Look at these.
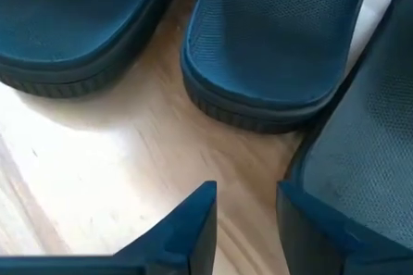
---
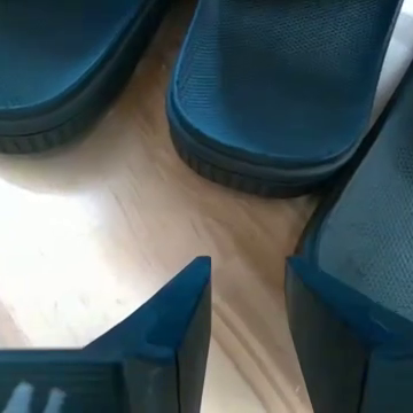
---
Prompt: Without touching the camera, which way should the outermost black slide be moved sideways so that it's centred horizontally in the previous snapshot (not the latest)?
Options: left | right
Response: right

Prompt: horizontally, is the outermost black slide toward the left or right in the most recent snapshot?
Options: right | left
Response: left

